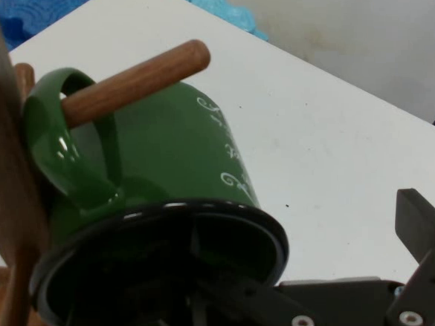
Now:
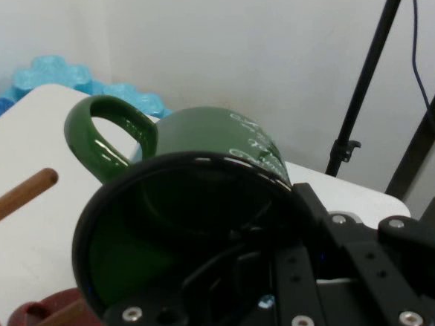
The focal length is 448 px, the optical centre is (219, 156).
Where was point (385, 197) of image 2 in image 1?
out of view
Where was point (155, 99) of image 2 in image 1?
[247, 14]
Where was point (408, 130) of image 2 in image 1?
out of view
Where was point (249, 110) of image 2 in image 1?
[340, 47]
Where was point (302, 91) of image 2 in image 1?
[410, 33]
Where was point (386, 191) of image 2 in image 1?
out of view
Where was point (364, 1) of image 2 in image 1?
out of view
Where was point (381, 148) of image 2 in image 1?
out of view
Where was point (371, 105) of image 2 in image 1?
out of view
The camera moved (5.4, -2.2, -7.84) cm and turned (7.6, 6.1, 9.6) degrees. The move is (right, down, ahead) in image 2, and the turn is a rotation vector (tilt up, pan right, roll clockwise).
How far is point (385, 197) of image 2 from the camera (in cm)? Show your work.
In image 1: out of view, so can't triangulate
Estimated depth: about 61.2 cm
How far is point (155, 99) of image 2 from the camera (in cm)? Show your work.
In image 1: (247, 14)
Lens distortion: small
Without the rotation = (247, 14) rotated by (-7.6, -6.1, -9.6) degrees = (181, 78)
Parallax in x = 181 - 155 = 26 px
Pixels from centre = 181 - 219 = -38 px
Depth = (focal length * move right - pixels from centre * move ahead) / parallax = (448 * 5.4 - (-38) * (-7.84)) / 26 = (2419.2 - 297.92) / 26 = 2121.28 / 26 = 81.6 cm
